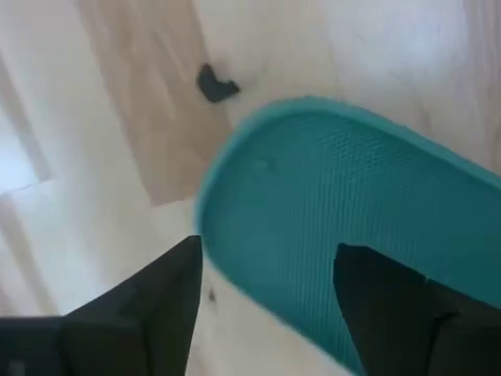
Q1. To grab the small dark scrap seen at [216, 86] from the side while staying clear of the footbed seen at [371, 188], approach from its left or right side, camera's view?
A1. left

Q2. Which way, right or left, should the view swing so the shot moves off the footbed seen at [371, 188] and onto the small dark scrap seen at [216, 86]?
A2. left

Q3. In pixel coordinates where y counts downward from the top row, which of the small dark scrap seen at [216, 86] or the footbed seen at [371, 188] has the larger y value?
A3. the footbed

